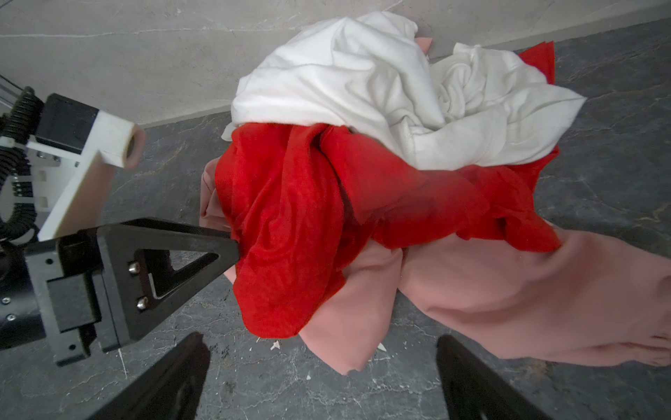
Considering only the image's vertical axis, the way the pink garment at (576, 305) lies from the red cloth at (315, 190) is down.
direction to move the pink garment at (576, 305) to reach the red cloth at (315, 190), left or right: left
